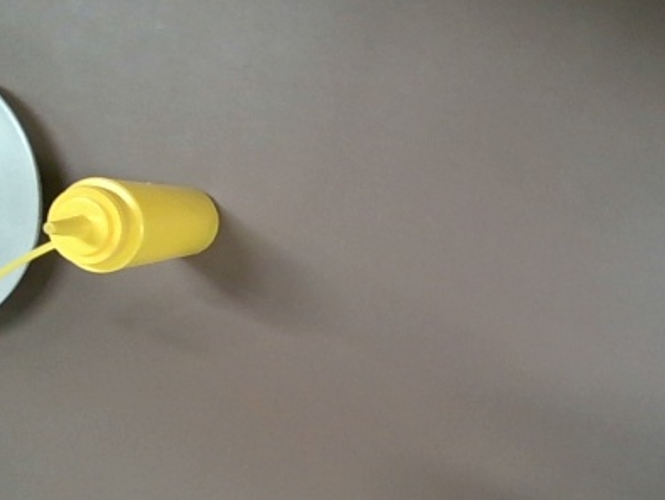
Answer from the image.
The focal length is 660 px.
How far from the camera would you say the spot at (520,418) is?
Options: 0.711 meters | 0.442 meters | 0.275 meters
0.442 meters
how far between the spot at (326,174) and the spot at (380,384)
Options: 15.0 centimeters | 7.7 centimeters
15.0 centimeters
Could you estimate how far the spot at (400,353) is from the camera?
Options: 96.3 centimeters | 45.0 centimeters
45.0 centimeters
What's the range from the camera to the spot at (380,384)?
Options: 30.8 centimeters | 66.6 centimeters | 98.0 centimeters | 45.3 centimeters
45.3 centimeters
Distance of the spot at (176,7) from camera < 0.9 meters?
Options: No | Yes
Yes
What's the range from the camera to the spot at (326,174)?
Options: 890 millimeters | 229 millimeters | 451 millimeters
451 millimeters
